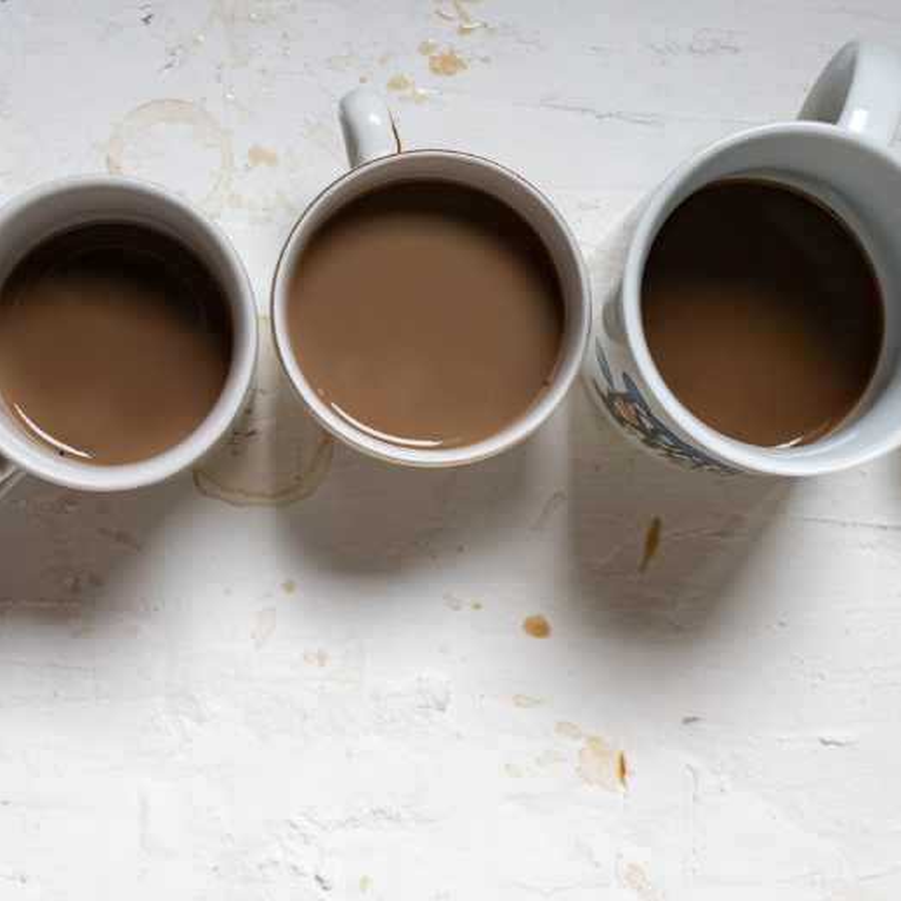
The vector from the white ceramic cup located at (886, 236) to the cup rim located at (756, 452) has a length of 7.7 cm.
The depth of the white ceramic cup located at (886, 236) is 28.4 cm.
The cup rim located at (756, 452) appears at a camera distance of 25.5 cm.
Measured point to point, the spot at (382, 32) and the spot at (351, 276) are 9.0 cm apart.
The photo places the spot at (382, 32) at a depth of 32.8 cm.
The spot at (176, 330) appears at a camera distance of 29.5 cm.
